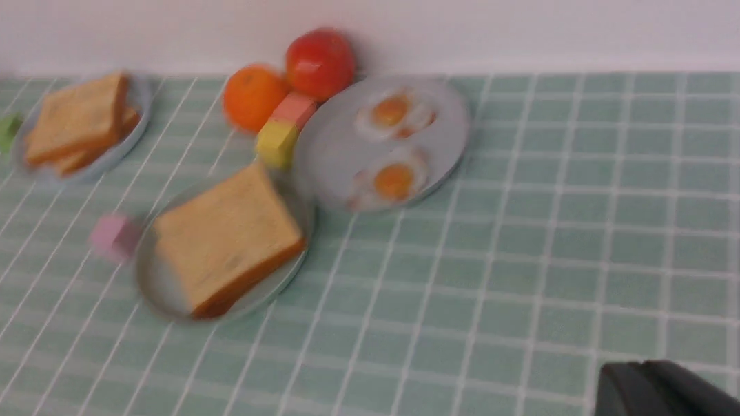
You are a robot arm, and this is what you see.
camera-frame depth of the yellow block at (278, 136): 26 inches
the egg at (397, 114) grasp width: 3 inches
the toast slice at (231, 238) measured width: 5 inches
